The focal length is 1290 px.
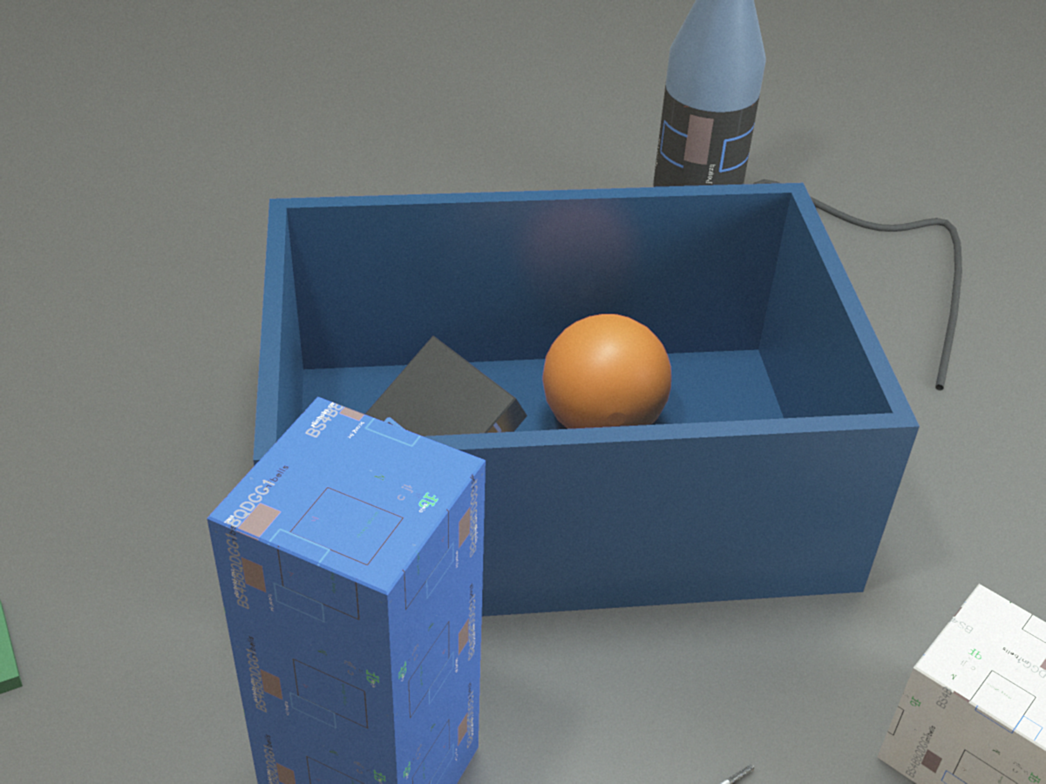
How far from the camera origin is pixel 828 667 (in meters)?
0.637

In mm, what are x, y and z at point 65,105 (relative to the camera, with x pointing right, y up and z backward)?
(-352, 221, -998)

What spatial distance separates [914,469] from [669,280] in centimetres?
17.8

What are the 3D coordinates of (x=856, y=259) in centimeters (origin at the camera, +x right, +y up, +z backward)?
(22.9, 9.1, -88.8)

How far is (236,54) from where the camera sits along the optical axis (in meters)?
1.067

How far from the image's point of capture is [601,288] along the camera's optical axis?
2.500 feet

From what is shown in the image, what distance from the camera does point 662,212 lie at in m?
0.729

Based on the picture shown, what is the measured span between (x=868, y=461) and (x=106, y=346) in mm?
461

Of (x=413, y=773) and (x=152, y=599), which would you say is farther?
(x=152, y=599)

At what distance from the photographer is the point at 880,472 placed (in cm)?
61.0

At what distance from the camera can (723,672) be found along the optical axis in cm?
63.3

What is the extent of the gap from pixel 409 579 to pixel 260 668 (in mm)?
94

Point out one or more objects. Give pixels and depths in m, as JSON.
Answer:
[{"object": "bolt", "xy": [738, 774], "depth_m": 0.587}]

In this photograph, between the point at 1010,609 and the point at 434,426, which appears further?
the point at 434,426

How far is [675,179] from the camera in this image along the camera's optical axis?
844 millimetres

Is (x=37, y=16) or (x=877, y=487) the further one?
(x=37, y=16)

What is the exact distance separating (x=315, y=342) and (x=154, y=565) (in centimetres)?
16.8

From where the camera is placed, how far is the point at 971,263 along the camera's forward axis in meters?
0.889
